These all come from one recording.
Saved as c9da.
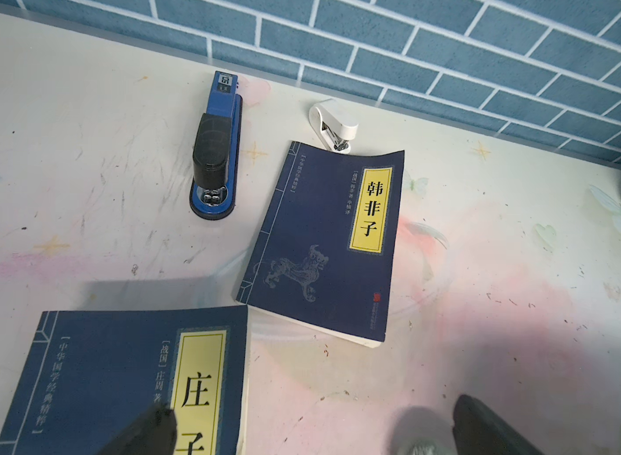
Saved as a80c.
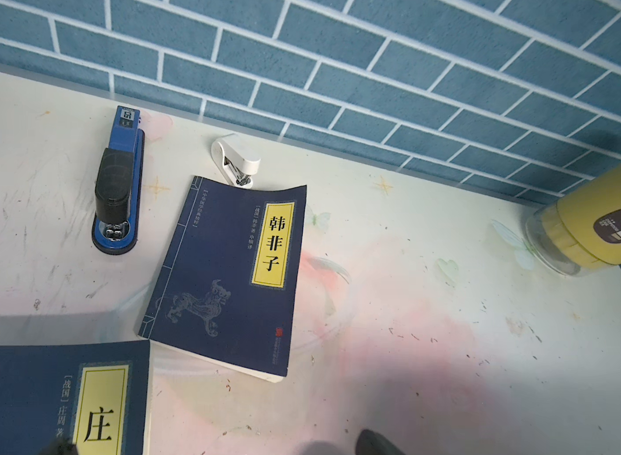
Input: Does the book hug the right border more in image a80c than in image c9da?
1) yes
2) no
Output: 2
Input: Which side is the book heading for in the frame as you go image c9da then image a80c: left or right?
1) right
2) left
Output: 2
